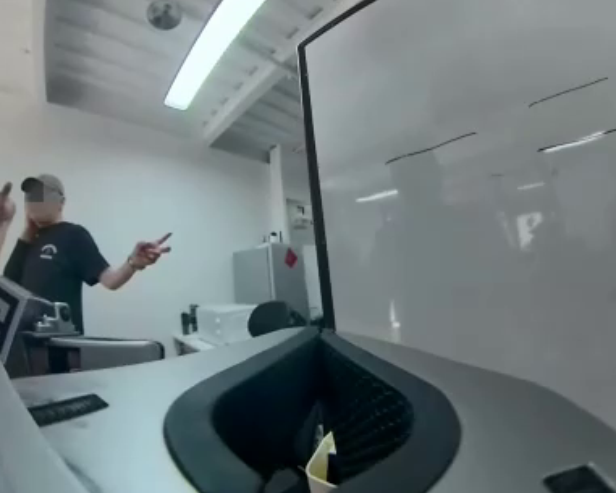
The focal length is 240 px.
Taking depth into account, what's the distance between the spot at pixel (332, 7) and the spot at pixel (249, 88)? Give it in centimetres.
Estimated: 99.8 centimetres.
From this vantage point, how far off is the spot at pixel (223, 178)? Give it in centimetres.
Estimated at 275.1 centimetres.
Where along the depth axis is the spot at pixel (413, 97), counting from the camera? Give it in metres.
Its depth is about 0.294 metres.
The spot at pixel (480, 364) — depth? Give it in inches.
The camera is 9.6 inches from the spot at pixel (480, 364).
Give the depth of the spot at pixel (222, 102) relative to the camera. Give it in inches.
Somewhere near 87.4 inches.
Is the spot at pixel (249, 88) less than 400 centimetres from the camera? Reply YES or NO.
YES
